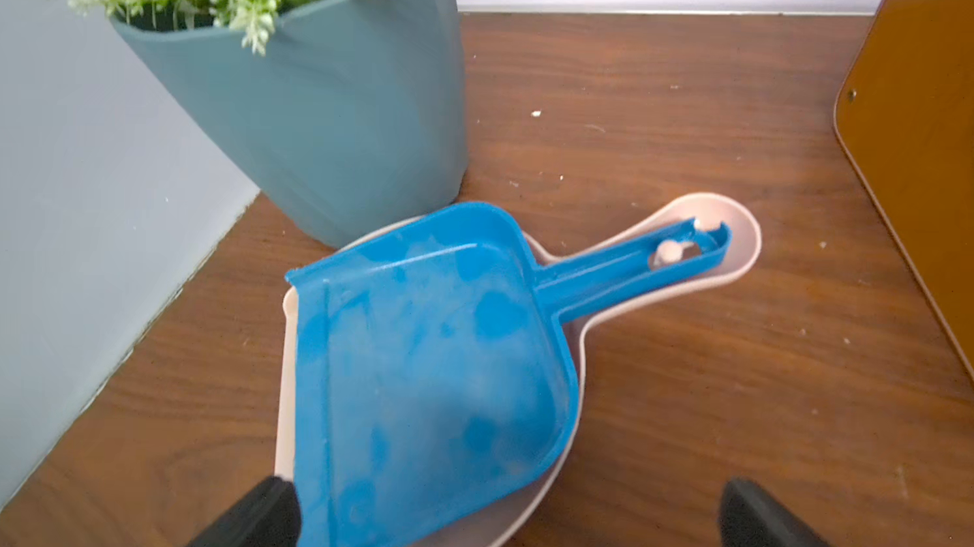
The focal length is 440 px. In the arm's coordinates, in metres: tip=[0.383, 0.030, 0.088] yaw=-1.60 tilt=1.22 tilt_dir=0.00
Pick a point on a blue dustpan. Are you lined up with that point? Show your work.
Blue dustpan: pixel (430, 354)
Going straight down, the gripper lands at: (522, 545)
Gap right in the picture ≈ -0.035 m
Gap up in the picture ≈ 0.061 m
Picture right, in the arm's axes = (cos(yaw), sin(yaw)) = (cos(-1.60), sin(-1.60)) = (-0.029, -1.000)
Picture up, in the arm's axes = (-sin(yaw), cos(yaw)) = (1.000, -0.029)
Move = gap right · picture right + gap up · picture up = -0.035 · (-0.029, -1.000) + 0.061 · (1.000, -0.029) = (0.062, 0.033) m
New position = tip + move = (0.383, 0.030) + (0.062, 0.033) = (0.445, 0.063) m
Distance to move = √(0.062² + 0.033²) = 0.070 m
Lined up (within 0.02 m)? 0.070 ≥ 0.02, so no
